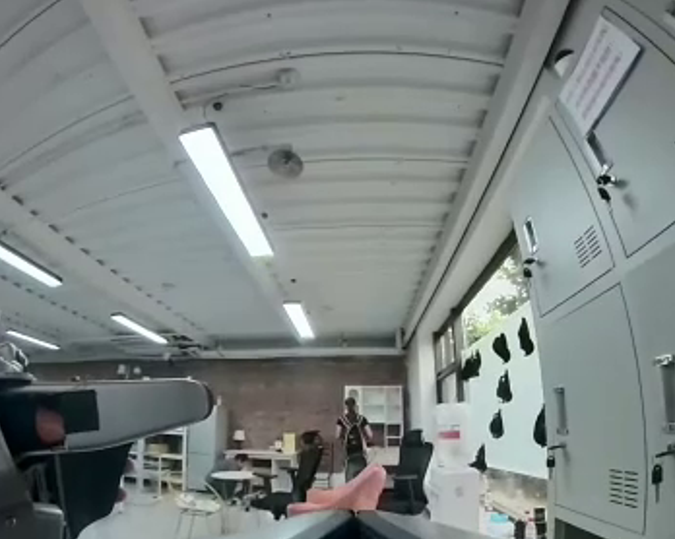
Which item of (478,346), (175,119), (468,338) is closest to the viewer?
(175,119)

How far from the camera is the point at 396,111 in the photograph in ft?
5.838

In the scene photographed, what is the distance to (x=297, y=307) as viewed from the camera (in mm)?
3427

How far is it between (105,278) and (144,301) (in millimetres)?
687

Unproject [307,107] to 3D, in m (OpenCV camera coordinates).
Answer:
(-0.181, -0.977, 1.772)

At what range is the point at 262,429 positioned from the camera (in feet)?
13.537

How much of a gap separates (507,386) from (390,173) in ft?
6.167

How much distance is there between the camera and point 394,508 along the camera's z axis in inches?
71.67

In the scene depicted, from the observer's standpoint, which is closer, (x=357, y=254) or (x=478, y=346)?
(x=478, y=346)

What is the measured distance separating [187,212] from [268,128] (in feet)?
3.646

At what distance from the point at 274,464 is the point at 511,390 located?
3.541 meters

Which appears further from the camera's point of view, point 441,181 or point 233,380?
point 233,380

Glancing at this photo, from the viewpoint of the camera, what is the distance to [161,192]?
7.514ft

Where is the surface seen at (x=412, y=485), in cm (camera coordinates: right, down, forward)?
(63.6, 178.8, 194.3)

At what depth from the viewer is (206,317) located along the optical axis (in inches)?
169.52

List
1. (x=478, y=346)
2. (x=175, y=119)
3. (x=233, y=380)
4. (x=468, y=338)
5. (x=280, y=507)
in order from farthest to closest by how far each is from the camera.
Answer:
(x=233, y=380) > (x=468, y=338) > (x=478, y=346) > (x=280, y=507) > (x=175, y=119)

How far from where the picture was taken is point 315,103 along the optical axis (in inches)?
68.98

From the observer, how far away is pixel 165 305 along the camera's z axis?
3.982 meters

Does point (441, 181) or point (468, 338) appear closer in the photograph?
point (441, 181)

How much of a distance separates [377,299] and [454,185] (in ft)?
6.876

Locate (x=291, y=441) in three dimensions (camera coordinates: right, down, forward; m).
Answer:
(-0.767, 2.635, 3.998)

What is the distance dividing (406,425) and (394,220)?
3.340 m

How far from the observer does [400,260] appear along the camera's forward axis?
3.188 meters
